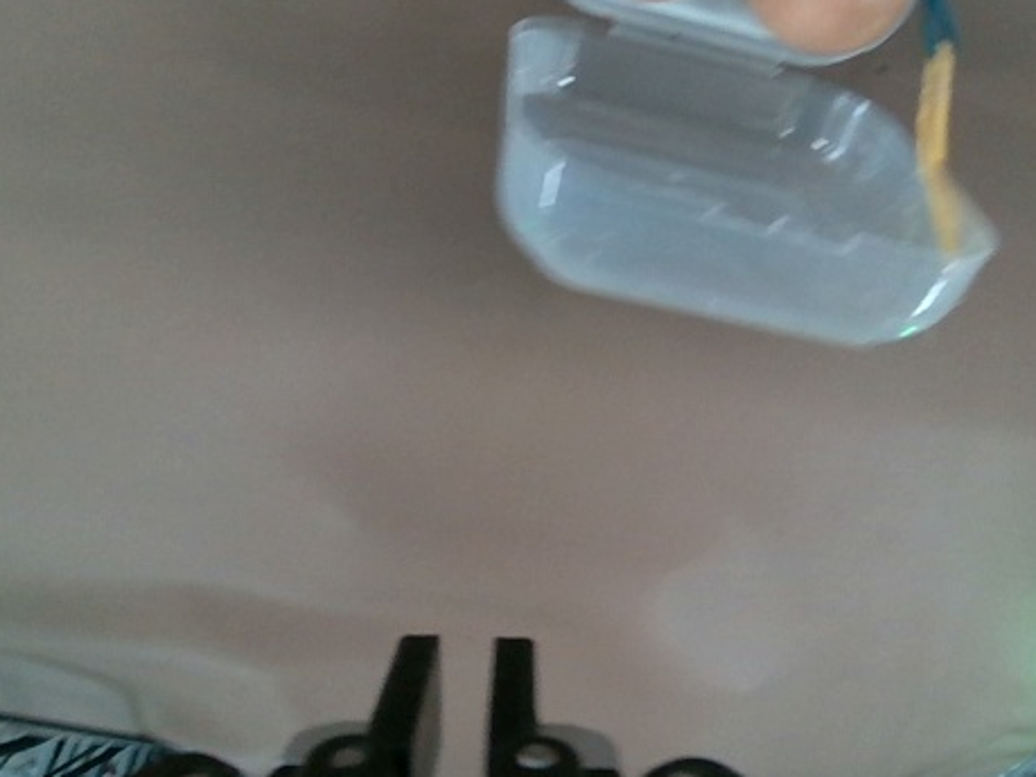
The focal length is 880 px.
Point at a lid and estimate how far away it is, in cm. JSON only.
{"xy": [698, 179], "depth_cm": 16.2}
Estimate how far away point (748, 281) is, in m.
0.166
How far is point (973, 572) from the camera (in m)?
0.461
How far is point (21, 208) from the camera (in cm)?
31.9
